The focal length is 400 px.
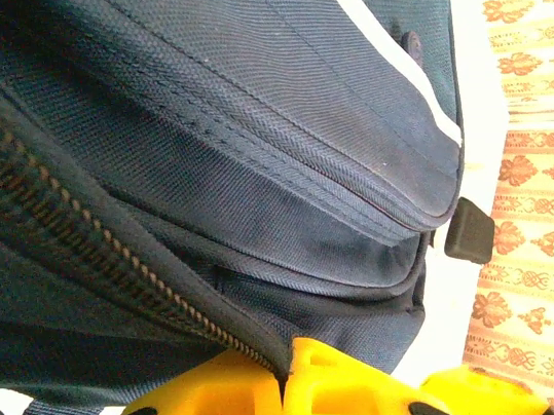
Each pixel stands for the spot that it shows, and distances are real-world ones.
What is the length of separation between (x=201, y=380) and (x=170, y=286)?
1.9 centimetres

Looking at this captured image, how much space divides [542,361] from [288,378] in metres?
0.773

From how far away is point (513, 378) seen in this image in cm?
67.9

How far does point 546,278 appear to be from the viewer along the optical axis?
0.703 metres

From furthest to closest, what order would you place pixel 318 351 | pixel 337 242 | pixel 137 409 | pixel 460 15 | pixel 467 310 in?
pixel 467 310
pixel 460 15
pixel 337 242
pixel 318 351
pixel 137 409

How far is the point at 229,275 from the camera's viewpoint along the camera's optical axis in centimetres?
10.3

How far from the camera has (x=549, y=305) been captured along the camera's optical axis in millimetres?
686

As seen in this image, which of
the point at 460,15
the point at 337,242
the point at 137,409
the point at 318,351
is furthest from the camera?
the point at 460,15

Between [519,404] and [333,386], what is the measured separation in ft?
0.599

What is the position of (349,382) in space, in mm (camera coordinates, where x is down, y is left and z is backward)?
(31, -13, -70)

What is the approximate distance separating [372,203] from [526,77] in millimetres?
771

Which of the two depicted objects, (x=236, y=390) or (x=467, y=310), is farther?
(x=467, y=310)

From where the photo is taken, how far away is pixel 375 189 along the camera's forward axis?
0.421 ft

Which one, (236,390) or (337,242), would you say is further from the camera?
(337,242)

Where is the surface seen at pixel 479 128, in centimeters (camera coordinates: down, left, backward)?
(-12.3, -31.6, -62.5)

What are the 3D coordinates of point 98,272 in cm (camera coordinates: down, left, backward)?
(1.0, 2.8, -6.3)

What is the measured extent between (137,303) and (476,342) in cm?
80.4

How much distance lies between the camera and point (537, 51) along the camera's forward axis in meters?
0.663

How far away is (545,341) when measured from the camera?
67.0 cm

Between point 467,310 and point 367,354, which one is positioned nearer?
point 367,354

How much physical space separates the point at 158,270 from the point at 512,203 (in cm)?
86.3

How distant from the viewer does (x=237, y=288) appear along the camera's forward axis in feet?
0.343

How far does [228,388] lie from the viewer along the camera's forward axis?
0.228ft
